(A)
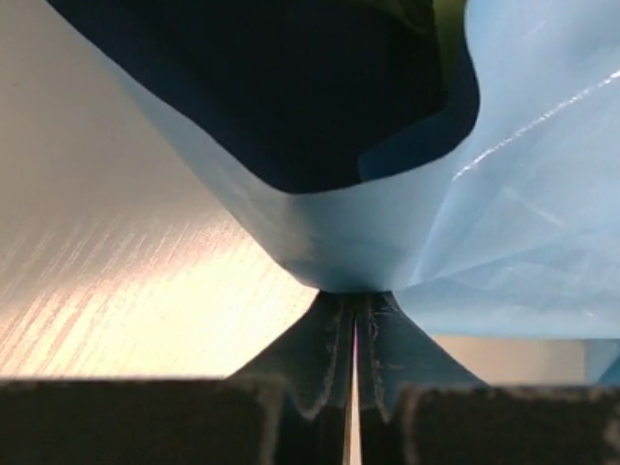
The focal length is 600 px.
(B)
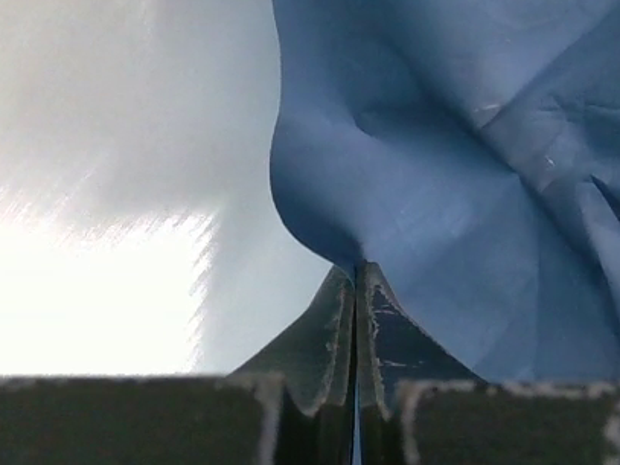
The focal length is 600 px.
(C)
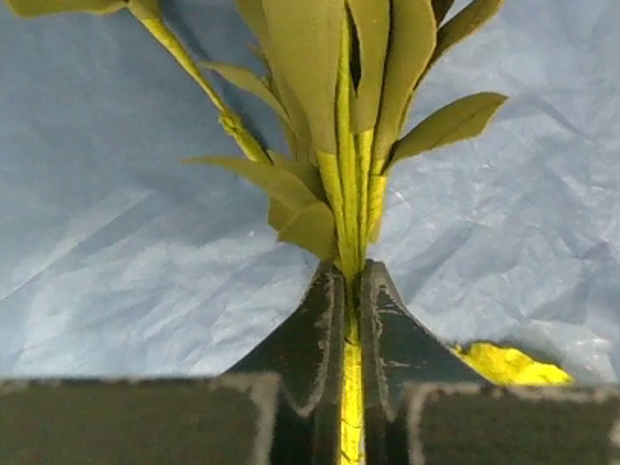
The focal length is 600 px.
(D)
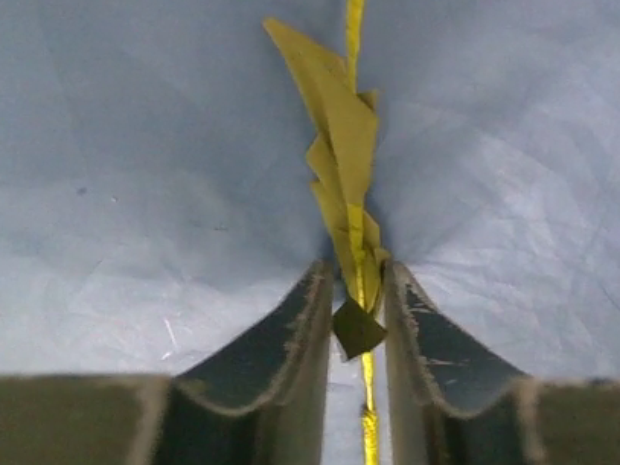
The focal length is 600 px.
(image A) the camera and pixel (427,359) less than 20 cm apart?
Yes.
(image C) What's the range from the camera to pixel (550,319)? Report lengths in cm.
Looks like 18.0 cm.
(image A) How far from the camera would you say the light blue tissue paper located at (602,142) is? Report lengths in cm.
That's 13.5 cm.
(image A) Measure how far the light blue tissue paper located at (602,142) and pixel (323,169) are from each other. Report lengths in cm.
The distance is about 6.9 cm.
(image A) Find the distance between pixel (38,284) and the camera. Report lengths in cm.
It's 13.5 cm away.
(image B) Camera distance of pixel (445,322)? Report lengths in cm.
Pixel (445,322) sits about 20.6 cm away.
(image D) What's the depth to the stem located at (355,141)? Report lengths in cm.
It's roughly 13.4 cm from the lens.
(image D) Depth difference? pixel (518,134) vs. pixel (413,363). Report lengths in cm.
About 5.6 cm.
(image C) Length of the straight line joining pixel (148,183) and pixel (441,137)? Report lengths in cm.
I'd say 7.6 cm.
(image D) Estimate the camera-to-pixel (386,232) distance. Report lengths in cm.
It's roughly 15.2 cm from the lens.
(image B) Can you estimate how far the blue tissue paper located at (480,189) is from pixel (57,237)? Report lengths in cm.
Looks like 12.7 cm.
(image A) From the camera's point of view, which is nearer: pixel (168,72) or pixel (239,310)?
It's pixel (168,72).
